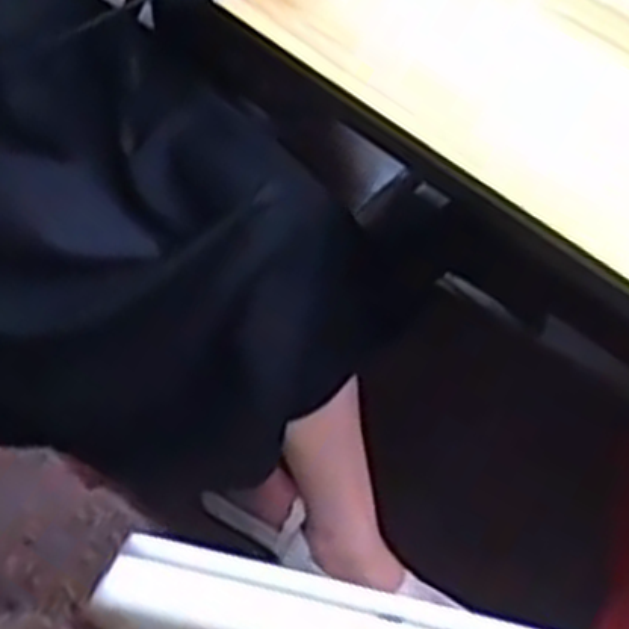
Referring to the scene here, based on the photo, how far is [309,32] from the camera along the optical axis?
94.6cm

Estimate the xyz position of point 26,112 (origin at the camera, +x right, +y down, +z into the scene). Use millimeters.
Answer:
(-233, -164, 984)

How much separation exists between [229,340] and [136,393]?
0.12 meters

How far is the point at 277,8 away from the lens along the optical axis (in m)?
0.95

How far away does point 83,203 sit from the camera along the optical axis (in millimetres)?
1016

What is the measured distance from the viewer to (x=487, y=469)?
3.870 feet

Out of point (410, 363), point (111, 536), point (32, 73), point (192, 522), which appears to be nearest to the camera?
point (111, 536)

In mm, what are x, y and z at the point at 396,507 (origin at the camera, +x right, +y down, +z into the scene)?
(81, 187, 1173)

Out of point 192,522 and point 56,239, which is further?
point 192,522

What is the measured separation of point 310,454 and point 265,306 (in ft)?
0.50

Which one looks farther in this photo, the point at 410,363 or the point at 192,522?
the point at 192,522

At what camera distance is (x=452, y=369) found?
114.7 centimetres

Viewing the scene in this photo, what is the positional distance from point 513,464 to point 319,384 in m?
0.21

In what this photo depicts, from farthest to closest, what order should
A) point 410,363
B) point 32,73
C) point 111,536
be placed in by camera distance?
1. point 410,363
2. point 32,73
3. point 111,536

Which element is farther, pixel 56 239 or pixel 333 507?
pixel 333 507

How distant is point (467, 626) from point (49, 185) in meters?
0.57

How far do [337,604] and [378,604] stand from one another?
2.0 cm

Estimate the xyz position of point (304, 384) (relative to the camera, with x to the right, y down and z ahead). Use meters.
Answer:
(-0.009, 0.066, 1.147)

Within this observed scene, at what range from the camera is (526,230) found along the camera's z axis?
852 mm

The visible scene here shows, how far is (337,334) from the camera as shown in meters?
1.10

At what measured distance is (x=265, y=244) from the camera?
1.01 meters

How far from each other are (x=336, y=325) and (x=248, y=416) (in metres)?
0.15

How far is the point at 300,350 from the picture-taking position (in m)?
1.12
